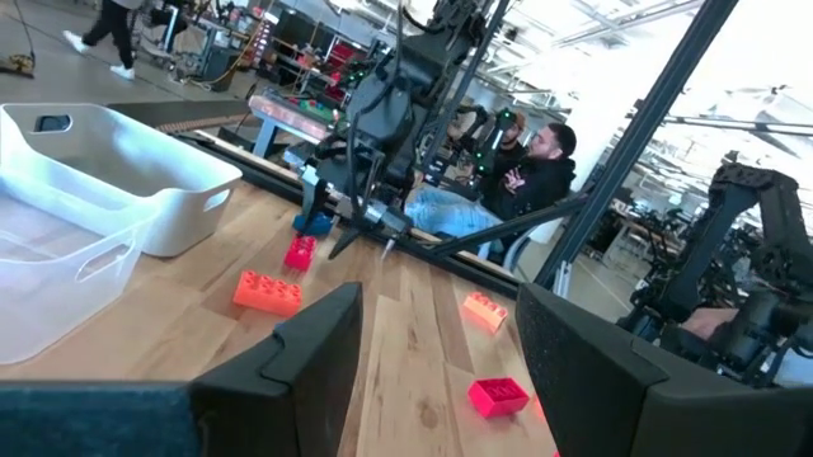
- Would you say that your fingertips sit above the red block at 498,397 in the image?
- Yes.
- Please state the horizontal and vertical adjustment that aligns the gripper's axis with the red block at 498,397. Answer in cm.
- 8 centimetres to the right, 25 centimetres down.
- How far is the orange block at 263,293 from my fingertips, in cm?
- Approx. 34 centimetres.
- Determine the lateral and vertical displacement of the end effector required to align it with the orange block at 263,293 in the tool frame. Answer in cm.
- 16 centimetres to the left, 14 centimetres down.
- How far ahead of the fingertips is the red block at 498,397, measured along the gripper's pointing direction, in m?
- Approx. 0.25 metres.
